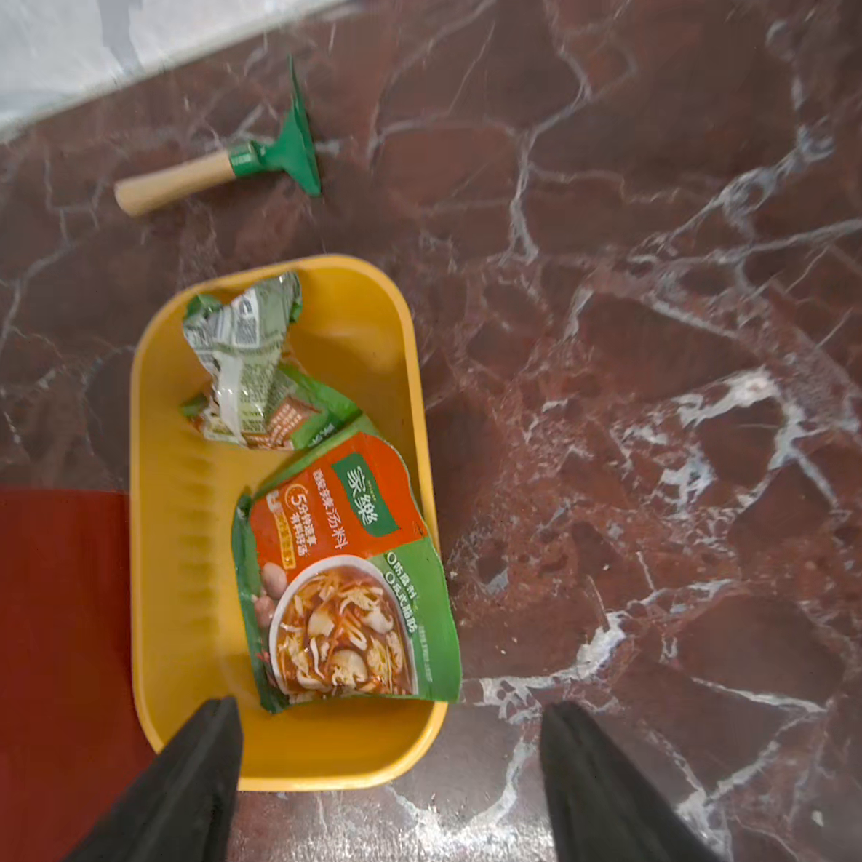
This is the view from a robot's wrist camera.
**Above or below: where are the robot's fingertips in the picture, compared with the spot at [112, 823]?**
above

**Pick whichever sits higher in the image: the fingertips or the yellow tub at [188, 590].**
the yellow tub at [188, 590]

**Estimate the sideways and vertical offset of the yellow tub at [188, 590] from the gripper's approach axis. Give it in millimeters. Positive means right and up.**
[-117, -113]

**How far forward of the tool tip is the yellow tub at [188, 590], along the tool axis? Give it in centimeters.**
15.6

